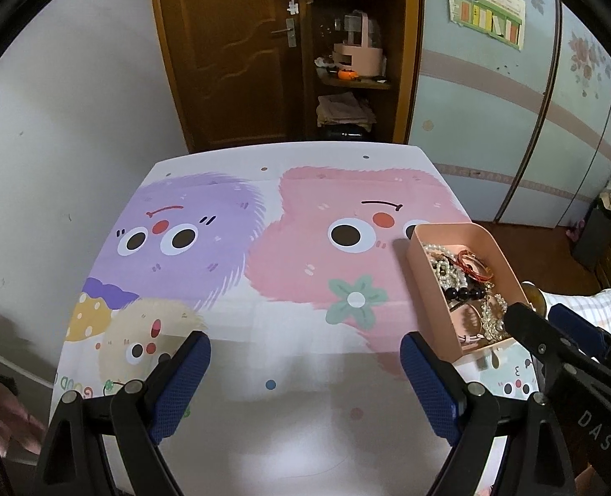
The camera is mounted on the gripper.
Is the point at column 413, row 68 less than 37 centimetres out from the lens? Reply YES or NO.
NO.

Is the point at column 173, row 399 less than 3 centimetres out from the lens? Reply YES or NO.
NO.

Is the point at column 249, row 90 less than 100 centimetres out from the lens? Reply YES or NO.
NO.

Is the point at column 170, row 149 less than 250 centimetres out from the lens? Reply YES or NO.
YES.

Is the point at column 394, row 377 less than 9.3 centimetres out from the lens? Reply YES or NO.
NO.

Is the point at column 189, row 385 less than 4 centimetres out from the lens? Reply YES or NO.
NO.

